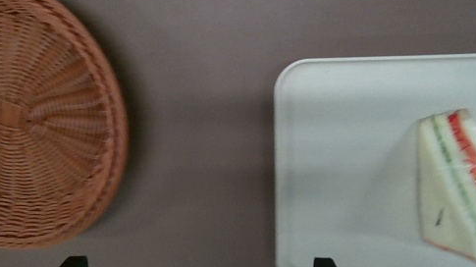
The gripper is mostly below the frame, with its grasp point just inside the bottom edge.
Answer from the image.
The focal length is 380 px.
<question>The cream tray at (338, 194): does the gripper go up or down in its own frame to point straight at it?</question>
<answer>down</answer>
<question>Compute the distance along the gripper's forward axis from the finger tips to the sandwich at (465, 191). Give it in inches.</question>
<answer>approximately 7.1 in</answer>
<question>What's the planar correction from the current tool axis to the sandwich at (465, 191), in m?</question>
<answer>right by 0.227 m, down by 0.026 m</answer>
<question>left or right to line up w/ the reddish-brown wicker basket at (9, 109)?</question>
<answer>left</answer>
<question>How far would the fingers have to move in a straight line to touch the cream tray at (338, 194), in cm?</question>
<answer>approximately 29.4 cm</answer>
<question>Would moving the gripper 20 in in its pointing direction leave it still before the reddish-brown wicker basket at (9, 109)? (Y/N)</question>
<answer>N</answer>
